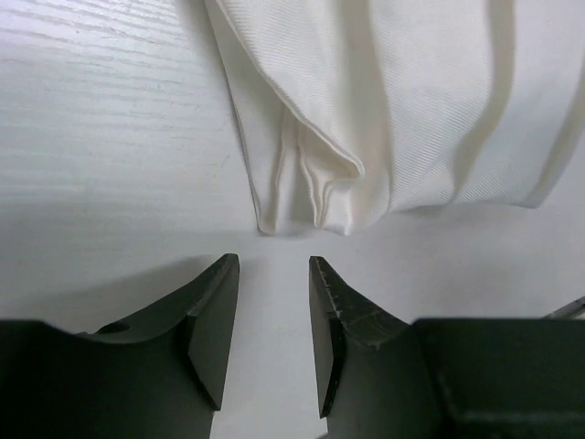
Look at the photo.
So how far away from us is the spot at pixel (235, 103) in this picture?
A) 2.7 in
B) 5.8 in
B) 5.8 in
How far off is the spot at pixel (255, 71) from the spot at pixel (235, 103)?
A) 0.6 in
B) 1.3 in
A) 0.6 in
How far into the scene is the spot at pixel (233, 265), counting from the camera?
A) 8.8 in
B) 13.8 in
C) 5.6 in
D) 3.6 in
C) 5.6 in
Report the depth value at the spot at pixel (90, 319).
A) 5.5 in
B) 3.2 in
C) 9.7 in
A) 5.5 in
